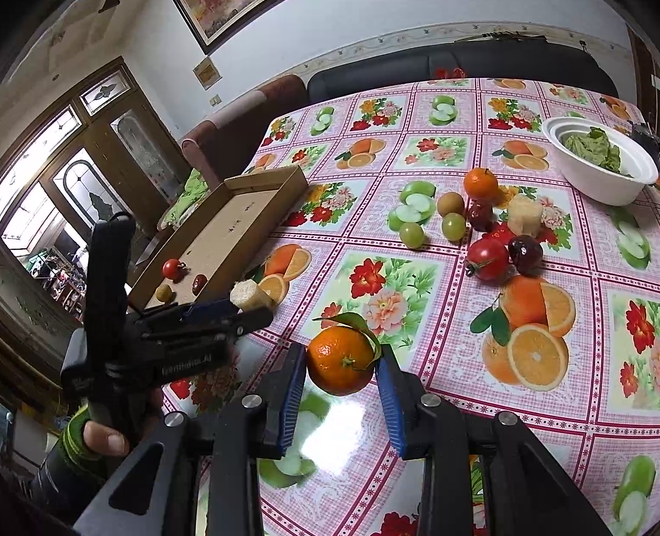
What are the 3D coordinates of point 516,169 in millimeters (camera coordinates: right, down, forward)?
(217, -120, 238)

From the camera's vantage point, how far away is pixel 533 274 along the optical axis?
0.16 meters

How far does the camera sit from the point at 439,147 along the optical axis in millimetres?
325

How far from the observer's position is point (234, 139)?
131.7cm

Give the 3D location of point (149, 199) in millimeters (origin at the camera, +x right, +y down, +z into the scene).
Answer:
(-2172, -855, 2574)

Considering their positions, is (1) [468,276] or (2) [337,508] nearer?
(2) [337,508]

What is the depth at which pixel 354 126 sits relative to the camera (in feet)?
1.46

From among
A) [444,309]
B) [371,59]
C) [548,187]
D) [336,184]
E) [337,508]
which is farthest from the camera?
[371,59]

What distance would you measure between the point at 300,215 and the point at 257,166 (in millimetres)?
280

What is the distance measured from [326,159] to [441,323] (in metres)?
0.35

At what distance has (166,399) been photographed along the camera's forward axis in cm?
22.2

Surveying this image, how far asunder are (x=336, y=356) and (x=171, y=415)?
2.85 inches

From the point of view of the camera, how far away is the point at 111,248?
113 mm

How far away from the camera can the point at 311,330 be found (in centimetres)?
21.8

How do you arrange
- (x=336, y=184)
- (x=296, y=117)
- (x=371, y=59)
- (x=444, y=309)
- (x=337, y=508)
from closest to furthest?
(x=337, y=508) < (x=444, y=309) < (x=336, y=184) < (x=296, y=117) < (x=371, y=59)

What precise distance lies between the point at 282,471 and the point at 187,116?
339.5cm

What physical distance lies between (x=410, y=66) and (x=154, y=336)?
1.55 meters

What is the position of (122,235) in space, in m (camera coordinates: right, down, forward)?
(-0.120, -0.021, 0.117)

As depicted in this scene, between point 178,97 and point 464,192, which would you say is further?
point 178,97

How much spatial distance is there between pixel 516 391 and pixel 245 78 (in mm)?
2536

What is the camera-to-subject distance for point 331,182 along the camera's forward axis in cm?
37.0

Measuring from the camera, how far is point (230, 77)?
5.898 ft
